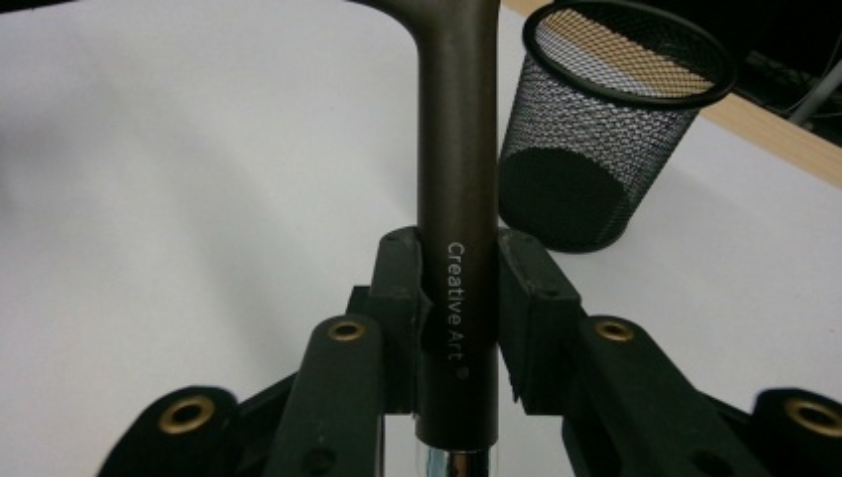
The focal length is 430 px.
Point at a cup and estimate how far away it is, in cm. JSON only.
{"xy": [612, 128], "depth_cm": 17.5}
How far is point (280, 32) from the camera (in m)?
0.370
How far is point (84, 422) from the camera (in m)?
0.170
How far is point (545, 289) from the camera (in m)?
0.073
